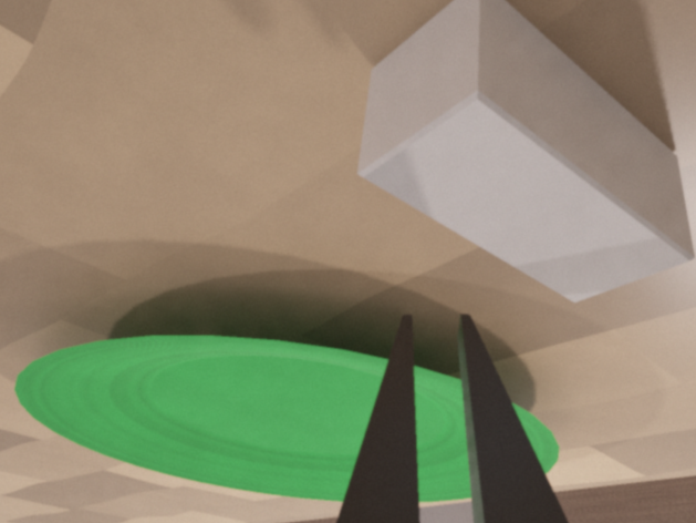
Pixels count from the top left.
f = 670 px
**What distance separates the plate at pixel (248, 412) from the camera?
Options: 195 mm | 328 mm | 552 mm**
328 mm

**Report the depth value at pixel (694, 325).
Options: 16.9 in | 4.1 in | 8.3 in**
8.3 in

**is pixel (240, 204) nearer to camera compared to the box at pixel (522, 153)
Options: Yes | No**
No

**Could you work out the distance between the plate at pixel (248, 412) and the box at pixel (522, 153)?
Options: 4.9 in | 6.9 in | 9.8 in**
9.8 in

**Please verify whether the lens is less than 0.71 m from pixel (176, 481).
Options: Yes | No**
Yes

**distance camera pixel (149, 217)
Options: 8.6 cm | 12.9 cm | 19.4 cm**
19.4 cm

